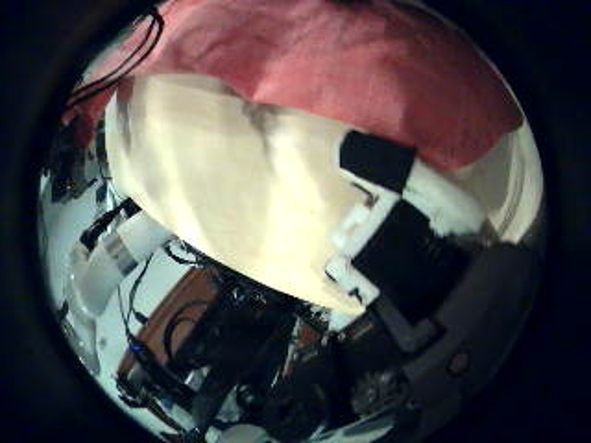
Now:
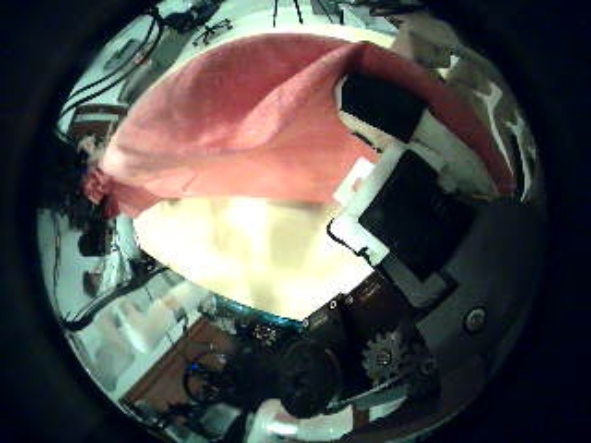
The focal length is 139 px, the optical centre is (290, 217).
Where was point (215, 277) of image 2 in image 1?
[154, 197]
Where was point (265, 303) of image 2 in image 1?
[234, 255]
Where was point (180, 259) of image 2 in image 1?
[128, 178]
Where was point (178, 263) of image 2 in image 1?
[129, 185]
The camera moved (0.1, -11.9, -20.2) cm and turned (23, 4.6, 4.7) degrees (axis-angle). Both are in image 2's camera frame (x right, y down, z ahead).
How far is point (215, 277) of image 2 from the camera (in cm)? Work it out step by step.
In image 1: (154, 197)
Lens distortion: too large to triangulate
Estimated depth ≈ 32.7 cm
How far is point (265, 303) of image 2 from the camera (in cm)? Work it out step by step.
In image 1: (234, 255)
Lens distortion: too large to triangulate
Estimated depth ≈ 30.4 cm
